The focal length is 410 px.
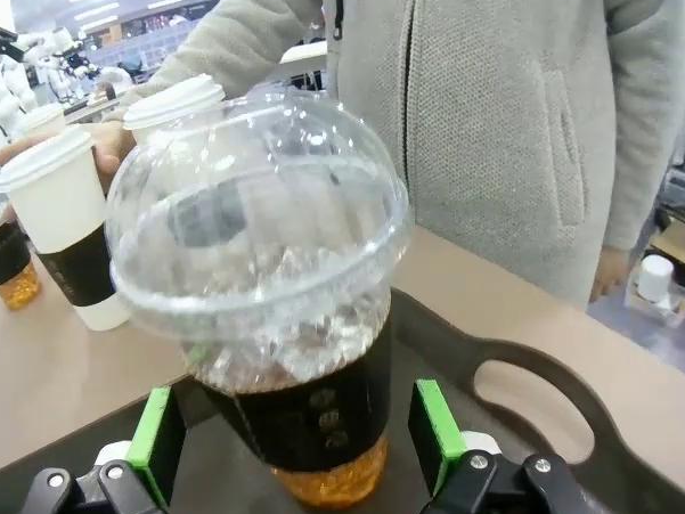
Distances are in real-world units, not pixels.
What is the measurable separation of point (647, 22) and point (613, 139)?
0.408ft

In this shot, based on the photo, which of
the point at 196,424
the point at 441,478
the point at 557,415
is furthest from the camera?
the point at 196,424

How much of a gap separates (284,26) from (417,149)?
9.41 inches

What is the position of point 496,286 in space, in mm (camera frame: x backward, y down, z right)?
(-306, 23, 120)

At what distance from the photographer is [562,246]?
368mm

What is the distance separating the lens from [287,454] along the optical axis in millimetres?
135

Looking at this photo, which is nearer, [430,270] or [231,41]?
[430,270]

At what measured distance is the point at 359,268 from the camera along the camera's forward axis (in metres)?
0.095

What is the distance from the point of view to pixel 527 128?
1.049ft

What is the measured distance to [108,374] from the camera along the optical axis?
0.280m

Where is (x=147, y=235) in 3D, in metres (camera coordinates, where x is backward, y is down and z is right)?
(-0.097, -0.006, -0.050)

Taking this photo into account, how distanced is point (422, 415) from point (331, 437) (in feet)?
0.110

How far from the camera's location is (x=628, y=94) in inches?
12.05

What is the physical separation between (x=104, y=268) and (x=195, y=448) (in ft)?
0.566

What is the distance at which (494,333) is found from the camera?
268mm

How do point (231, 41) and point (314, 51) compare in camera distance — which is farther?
point (314, 51)

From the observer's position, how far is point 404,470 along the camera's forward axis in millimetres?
195

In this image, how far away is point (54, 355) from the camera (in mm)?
304

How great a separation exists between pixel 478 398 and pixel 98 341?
1.007 ft

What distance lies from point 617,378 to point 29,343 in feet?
1.634

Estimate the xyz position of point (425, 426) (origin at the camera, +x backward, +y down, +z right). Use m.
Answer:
(-0.114, 0.050, 0.025)

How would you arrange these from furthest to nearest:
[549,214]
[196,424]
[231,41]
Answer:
[231,41] > [549,214] > [196,424]

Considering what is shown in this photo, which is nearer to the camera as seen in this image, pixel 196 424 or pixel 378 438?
pixel 378 438
